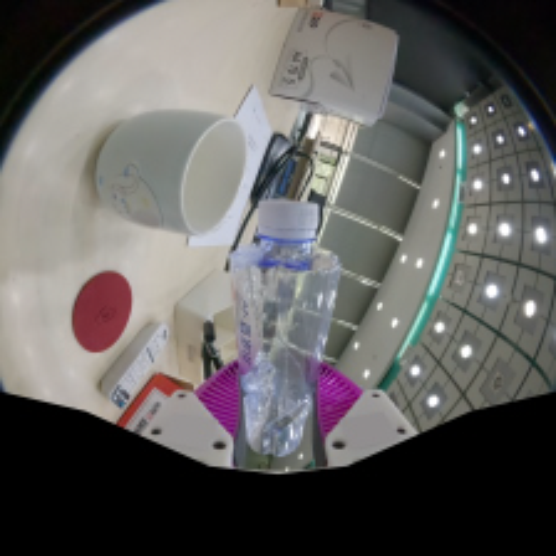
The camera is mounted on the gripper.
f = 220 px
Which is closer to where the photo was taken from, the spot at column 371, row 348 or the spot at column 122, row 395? The spot at column 122, row 395.
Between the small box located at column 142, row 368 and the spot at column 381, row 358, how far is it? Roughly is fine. 4.4 metres.
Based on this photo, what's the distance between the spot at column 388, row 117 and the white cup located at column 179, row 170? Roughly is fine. 5.5 metres.
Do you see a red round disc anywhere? Yes.
